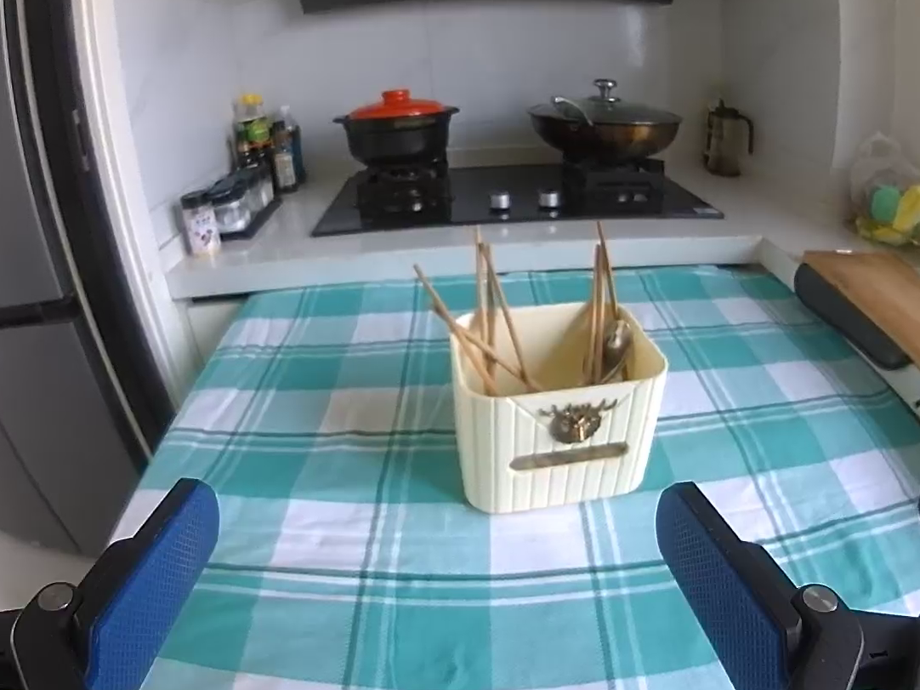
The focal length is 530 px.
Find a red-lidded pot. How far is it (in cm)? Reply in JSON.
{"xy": [394, 131], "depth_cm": 92.1}
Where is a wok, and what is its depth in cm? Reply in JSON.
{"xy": [601, 127], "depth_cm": 85.3}
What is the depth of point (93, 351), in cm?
81.2
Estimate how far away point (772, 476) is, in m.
0.407
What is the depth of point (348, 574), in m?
0.375
